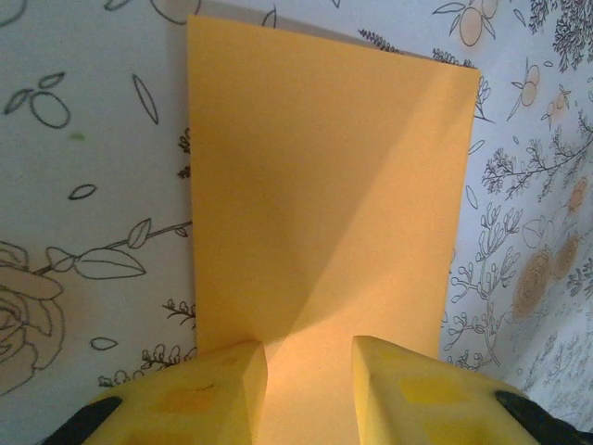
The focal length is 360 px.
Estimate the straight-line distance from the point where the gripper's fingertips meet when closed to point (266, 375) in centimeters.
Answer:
1.3

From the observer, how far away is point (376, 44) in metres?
0.090

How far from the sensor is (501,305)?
0.572ft

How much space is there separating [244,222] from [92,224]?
3.0 centimetres

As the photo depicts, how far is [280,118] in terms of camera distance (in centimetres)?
7.9

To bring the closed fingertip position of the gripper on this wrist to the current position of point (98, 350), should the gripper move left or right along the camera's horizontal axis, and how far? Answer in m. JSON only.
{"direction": "left", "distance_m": 0.041}

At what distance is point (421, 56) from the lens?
0.100 m

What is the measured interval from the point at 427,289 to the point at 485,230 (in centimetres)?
3.9

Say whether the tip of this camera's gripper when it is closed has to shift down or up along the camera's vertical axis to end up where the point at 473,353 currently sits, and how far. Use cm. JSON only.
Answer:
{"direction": "down", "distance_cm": 2.8}

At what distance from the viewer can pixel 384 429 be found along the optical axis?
61 millimetres

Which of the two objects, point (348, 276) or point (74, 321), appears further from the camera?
point (348, 276)

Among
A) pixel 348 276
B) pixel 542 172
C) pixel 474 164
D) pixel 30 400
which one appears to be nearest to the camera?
pixel 30 400

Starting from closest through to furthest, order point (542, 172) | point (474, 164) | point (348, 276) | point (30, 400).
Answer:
1. point (30, 400)
2. point (348, 276)
3. point (474, 164)
4. point (542, 172)

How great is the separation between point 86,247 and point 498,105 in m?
0.135

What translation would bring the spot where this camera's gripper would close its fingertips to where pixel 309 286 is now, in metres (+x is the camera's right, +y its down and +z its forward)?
(0.001, -0.017, 0.003)

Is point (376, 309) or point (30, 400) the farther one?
point (376, 309)

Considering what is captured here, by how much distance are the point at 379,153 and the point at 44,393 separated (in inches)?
3.62

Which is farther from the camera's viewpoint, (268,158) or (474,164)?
(474,164)

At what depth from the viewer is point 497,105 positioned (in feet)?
0.419

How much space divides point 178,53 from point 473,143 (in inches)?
4.04

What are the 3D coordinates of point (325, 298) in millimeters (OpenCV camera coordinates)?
(7, 21, 102)

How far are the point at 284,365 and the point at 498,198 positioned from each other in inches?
4.26

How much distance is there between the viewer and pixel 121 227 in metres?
0.066

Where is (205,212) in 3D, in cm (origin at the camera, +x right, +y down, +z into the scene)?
(-2.0, -0.2, 7.5)

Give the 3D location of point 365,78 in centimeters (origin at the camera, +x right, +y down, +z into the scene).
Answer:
(1.6, -3.6, 9.0)

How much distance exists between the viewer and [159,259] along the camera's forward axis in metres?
0.072

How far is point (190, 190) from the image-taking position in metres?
0.072
